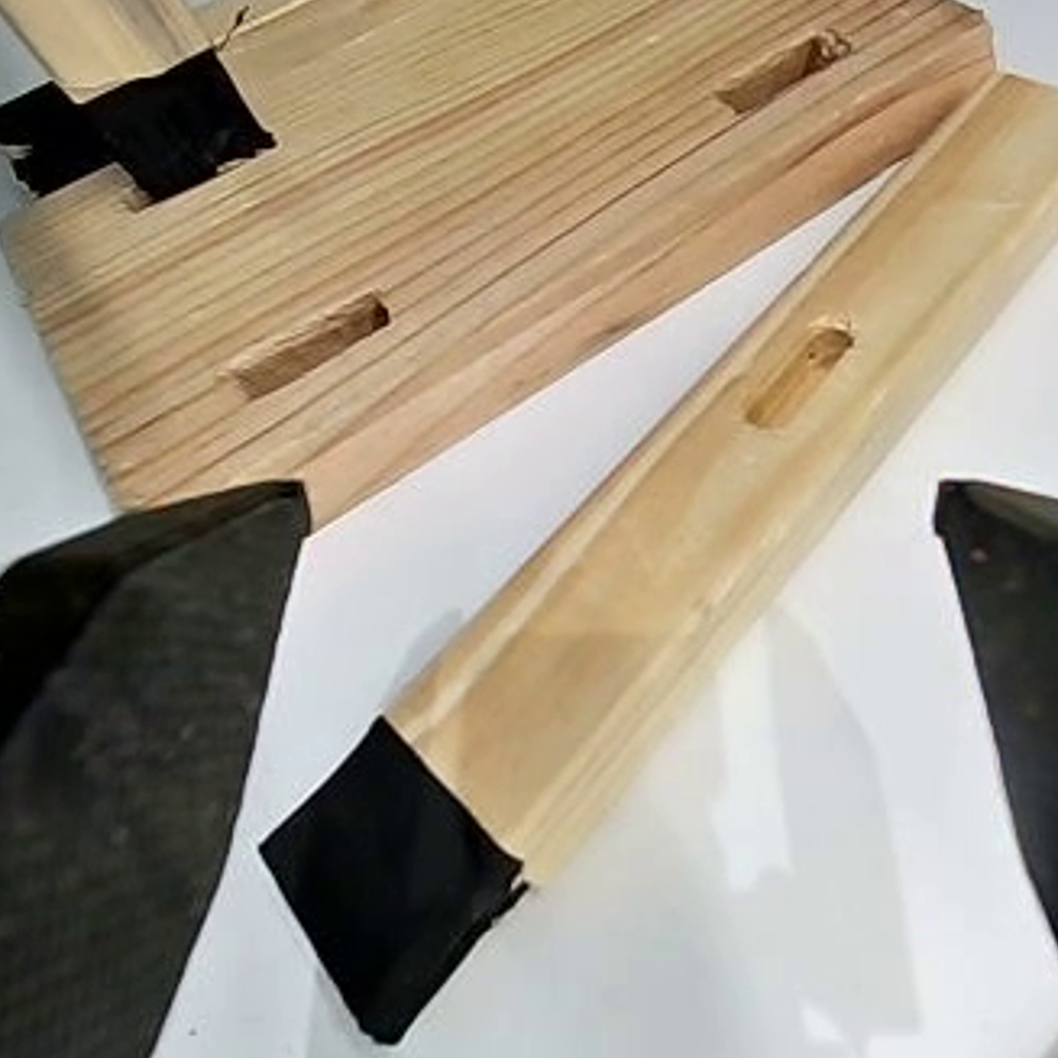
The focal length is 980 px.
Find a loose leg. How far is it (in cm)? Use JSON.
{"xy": [745, 486], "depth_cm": 17.6}
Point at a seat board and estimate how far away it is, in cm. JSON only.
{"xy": [516, 163], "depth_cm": 23.5}
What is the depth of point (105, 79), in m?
0.228
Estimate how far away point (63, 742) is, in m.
0.061
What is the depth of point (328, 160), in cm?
24.6
